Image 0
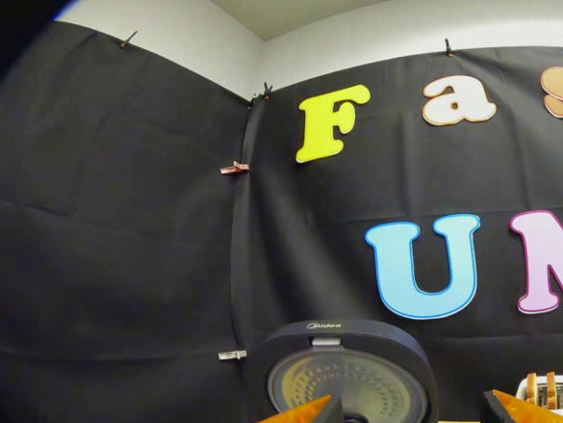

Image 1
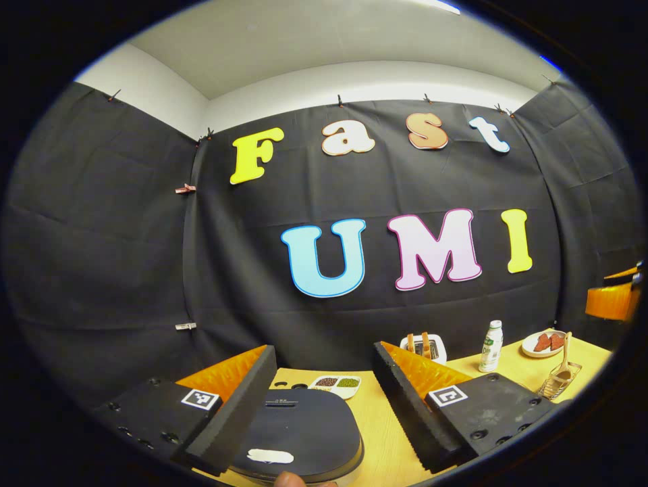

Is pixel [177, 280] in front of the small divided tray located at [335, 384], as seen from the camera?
No.
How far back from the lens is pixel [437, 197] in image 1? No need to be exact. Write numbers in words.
Seventy-six centimetres.
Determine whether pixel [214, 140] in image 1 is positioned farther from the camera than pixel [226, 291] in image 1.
Yes.
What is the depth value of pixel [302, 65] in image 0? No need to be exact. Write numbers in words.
One hundred thirty-nine centimetres.
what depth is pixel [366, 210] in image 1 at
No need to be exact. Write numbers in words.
Eighty-three centimetres.
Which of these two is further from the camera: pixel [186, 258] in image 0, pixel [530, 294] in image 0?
Pixel [186, 258] in image 0.
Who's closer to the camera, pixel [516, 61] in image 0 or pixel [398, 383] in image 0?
Pixel [398, 383] in image 0.
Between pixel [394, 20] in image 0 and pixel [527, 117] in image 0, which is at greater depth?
Pixel [394, 20] in image 0.
